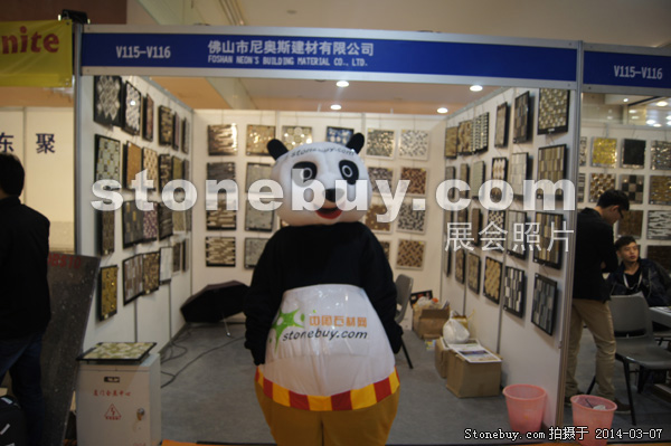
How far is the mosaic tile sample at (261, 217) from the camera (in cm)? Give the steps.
Edges: (247, 200), (247, 230)
Actual size ≈ 35.9 cm
Size in pixels = 230 - 200 = 30 px
Focal length ≈ 500 px
Distance from the camera = focal length · actual size / size in pixels = 500 · 35.9 / 30 = 598.3 cm
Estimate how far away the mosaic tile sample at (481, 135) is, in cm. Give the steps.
Edges: (482, 113), (481, 152)
Actual size ≈ 36.4 cm
Size in pixels = √((482 - 481)² + (152 - 113)²) = 39 px
Distance from the camera = focal length · actual size / size in pixels = 500 · 36.4 / 39 = 466.7 cm
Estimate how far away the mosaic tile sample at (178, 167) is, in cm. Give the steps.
Edges: (177, 157), (177, 179)
Actual size ≈ 22.4 cm
Size in pixels = 179 - 157 = 22 px
Distance from the camera = focal length · actual size / size in pixels = 500 · 22.4 / 22 = 509.1 cm
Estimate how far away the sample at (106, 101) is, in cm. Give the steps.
Edges: (108, 75), (107, 126)
Actual size ≈ 33.8 cm
Size in pixels = √((108 - 107)² + (126 - 75)²) = 51 px
Distance from the camera = focal length · actual size / size in pixels = 500 · 33.8 / 51 = 331.4 cm
